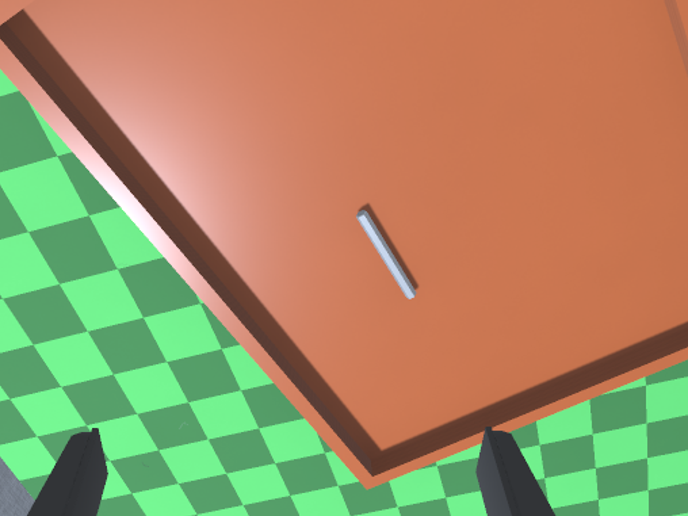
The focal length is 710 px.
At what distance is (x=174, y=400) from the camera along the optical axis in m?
0.24

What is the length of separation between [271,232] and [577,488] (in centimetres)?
16.6

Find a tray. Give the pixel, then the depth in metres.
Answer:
(431, 122), 0.191 metres

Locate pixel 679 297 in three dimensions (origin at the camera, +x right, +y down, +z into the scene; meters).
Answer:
(0.105, 0.012, 0.227)

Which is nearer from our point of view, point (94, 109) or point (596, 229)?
point (94, 109)

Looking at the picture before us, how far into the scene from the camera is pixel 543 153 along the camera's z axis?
0.648 ft

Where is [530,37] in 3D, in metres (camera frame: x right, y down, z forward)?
(0.046, -0.055, 0.180)

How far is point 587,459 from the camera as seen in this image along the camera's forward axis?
10.66 inches

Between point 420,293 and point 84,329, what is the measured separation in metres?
0.11

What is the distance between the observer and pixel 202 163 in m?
0.19

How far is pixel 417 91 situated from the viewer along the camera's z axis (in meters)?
0.19

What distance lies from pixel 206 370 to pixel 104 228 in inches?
2.40

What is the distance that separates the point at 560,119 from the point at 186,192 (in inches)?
4.07

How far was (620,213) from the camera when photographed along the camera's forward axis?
209 mm

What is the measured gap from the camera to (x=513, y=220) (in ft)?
0.68

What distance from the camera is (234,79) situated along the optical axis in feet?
0.59
